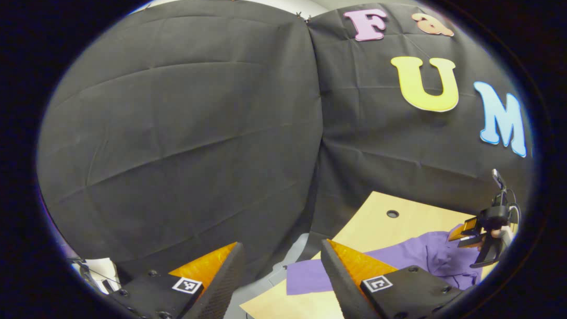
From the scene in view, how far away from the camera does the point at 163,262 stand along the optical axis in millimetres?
458

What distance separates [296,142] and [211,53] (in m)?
0.740

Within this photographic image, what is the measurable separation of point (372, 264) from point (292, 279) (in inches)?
15.48

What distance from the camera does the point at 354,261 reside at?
9.1 cm

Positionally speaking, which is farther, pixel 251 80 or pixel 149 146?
pixel 251 80

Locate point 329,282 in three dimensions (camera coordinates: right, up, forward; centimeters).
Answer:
(12.2, -37.0, 31.4)

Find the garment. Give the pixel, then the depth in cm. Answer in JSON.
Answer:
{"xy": [309, 277], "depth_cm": 34.5}

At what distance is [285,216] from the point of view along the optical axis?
100.2 cm

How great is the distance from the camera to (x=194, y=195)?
23.27 inches

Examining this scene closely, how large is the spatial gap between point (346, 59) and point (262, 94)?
656mm

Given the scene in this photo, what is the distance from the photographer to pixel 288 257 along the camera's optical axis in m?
1.101

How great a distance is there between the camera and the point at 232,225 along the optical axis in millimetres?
729

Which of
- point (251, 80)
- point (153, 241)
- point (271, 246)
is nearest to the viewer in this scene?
point (153, 241)

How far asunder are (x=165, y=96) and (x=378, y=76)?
1.056 meters

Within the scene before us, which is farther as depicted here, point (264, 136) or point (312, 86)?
point (312, 86)

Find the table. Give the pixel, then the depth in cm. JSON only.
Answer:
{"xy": [409, 220], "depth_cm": 51.5}

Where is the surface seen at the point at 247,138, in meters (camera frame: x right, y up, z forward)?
(-0.167, 0.114, 0.764)

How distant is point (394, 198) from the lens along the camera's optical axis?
2.296 feet

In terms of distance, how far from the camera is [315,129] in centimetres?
112.5
